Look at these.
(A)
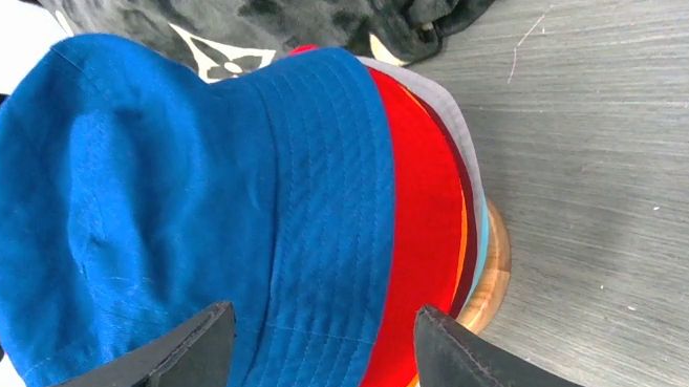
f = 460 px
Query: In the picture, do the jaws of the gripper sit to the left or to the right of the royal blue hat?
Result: right
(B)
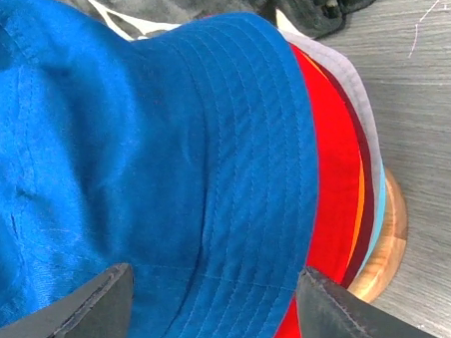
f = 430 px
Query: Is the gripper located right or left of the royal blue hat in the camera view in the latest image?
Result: right
